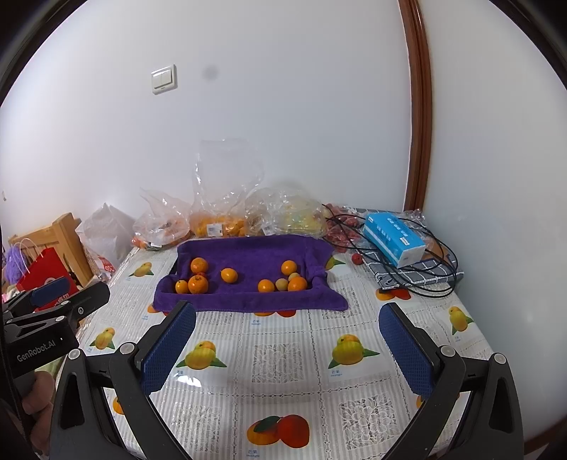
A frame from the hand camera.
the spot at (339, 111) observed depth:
0.560 metres
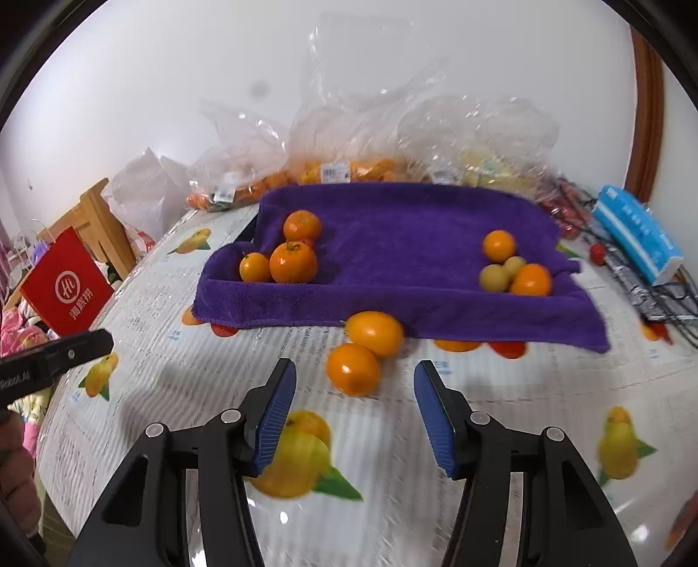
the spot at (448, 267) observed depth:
0.250 metres
